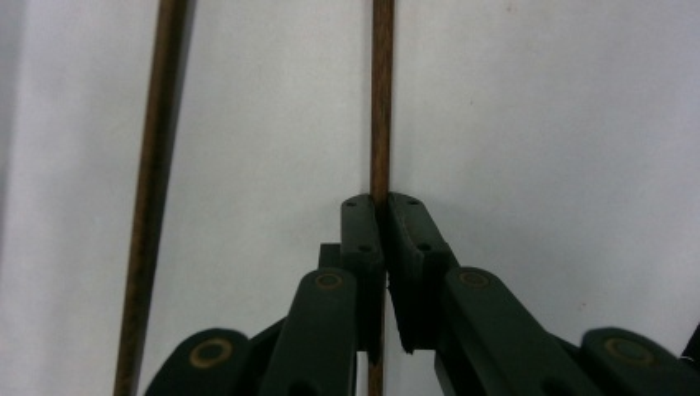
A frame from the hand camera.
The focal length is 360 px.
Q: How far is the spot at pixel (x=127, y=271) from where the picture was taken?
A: Measured from the camera, the spot at pixel (x=127, y=271) is 117 millimeters away.
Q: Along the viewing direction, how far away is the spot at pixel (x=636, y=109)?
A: The range from the camera to the spot at pixel (x=636, y=109) is 99 millimeters.
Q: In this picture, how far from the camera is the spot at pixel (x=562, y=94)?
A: The z-distance from the camera to the spot at pixel (x=562, y=94) is 99 millimeters.
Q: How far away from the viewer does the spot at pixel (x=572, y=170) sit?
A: From the viewpoint of this photo, the spot at pixel (x=572, y=170) is 103 millimeters away.
